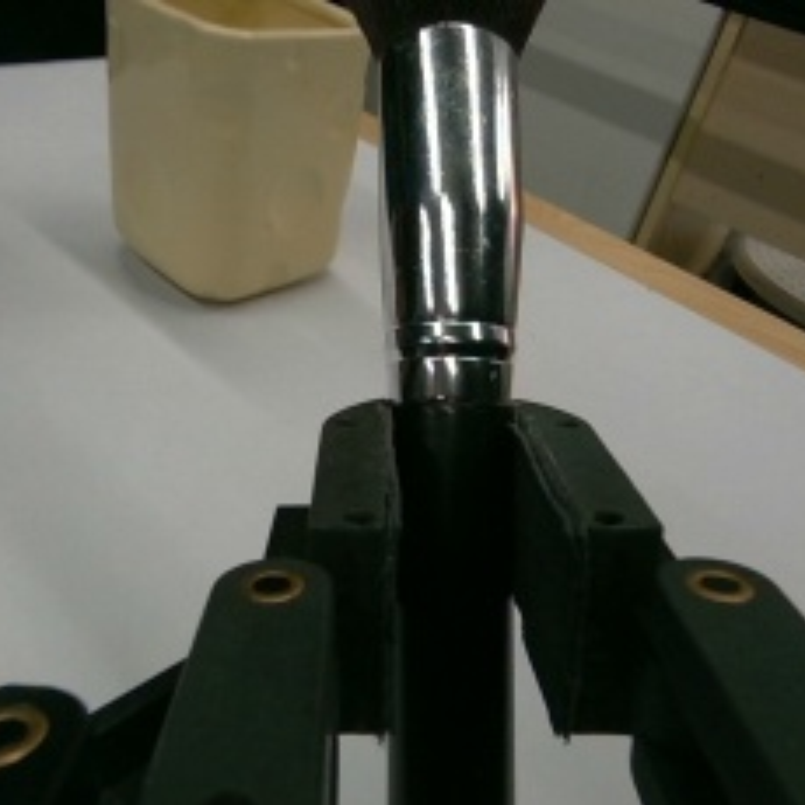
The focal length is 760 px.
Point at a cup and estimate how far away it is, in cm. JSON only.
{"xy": [232, 71], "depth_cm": 25.8}
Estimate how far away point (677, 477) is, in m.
0.289
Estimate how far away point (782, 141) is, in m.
1.268
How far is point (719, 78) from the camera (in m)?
1.294
